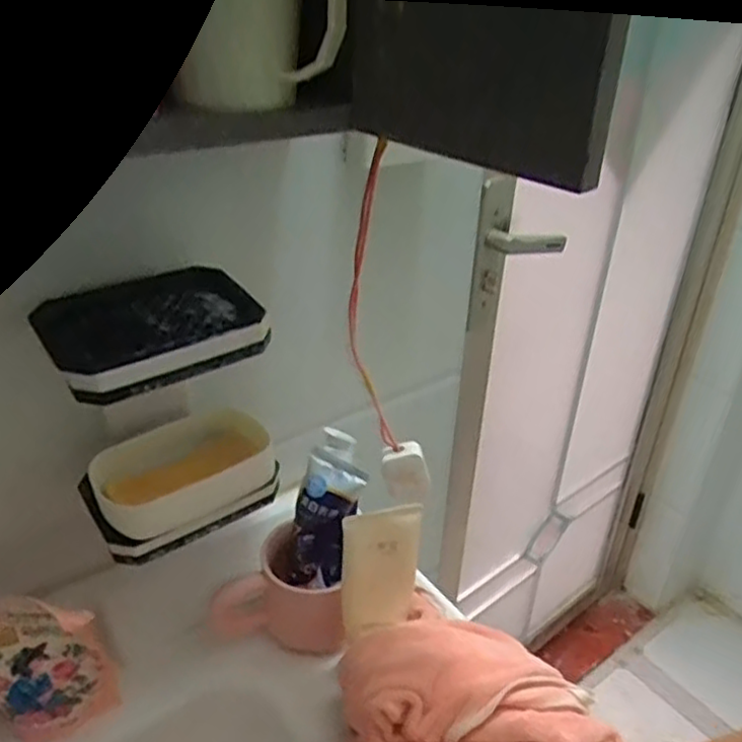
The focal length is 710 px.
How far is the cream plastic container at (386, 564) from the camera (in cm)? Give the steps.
Edges: (421, 505), (348, 640)
True span: about 11.5 cm
Apparent span = sqrt((421 - 348)^2 + (640 - 505)^2) = 153 px
Depth = focal length * true span / apparent span = 710 * 11.5 / 153 = 53.4 cm
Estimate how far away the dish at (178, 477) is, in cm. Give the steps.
Edges: (91, 517), (270, 436)
True span: about 14.2 cm
Apparent span = sqrt((270 - 91)^2 + (517 - 436)^2) = 196 px
Depth = focal length * true span / apparent span = 710 * 14.2 / 196 = 51.4 cm
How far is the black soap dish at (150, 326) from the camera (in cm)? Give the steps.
Edges: (51, 361), (261, 305)
True span: about 14.2 cm
Apparent span = sqrt((261 - 51)^2 + (361 - 305)^2) = 217 px
Depth = focal length * true span / apparent span = 710 * 14.2 / 217 = 46.5 cm
